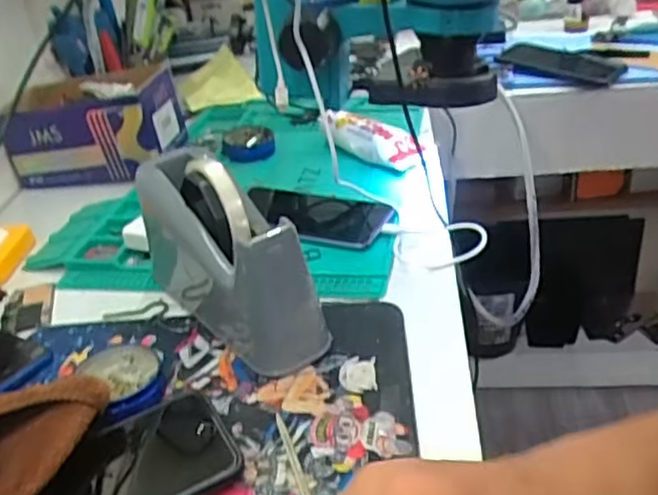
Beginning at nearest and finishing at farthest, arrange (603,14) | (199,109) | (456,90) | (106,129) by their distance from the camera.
1. (456,90)
2. (106,129)
3. (199,109)
4. (603,14)

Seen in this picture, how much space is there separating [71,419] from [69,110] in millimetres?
458

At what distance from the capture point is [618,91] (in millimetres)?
890

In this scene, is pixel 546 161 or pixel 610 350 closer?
pixel 546 161

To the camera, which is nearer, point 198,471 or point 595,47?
point 198,471

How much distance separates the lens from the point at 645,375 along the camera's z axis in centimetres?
141.5

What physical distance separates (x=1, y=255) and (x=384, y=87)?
38.8 cm

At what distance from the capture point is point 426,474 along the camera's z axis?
209 mm

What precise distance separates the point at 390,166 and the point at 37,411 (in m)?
0.44

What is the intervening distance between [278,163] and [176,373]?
0.37 m

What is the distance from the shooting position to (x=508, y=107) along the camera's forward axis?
0.89 meters

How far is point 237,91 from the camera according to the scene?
1023 millimetres

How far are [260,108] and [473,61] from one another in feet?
1.21

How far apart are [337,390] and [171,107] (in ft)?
1.56

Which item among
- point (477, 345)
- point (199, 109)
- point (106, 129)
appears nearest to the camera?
point (106, 129)

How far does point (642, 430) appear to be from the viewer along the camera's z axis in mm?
255

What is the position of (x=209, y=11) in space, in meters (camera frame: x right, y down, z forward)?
(-0.229, -0.450, 1.309)

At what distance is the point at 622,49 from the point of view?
1023 mm

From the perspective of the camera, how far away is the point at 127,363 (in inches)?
19.79

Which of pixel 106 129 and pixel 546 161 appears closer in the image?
pixel 106 129

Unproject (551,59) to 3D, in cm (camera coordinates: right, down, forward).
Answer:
(34.7, -29.2, 106.5)

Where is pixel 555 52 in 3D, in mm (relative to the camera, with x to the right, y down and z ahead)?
(352, -303, 1066)

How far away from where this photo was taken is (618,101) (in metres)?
0.90
